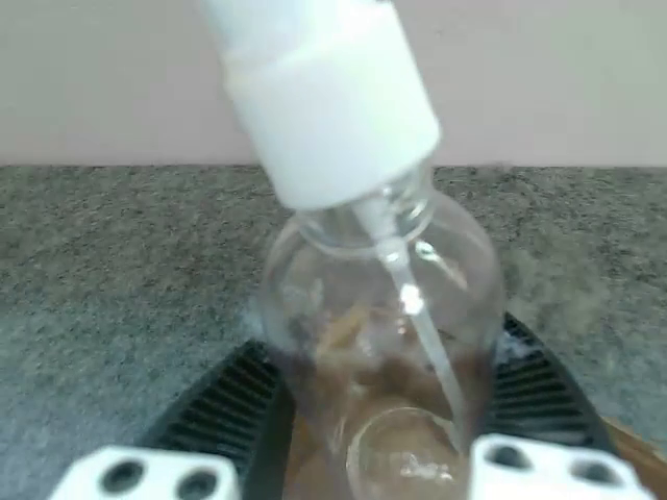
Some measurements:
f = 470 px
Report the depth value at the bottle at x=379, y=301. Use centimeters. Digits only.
8.7
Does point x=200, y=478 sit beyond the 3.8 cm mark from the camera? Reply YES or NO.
YES.
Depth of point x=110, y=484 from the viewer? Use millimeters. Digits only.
71
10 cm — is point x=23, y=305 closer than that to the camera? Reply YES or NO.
NO.
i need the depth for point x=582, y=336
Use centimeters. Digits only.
16.5
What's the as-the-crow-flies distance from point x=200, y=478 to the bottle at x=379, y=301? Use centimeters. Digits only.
4.1
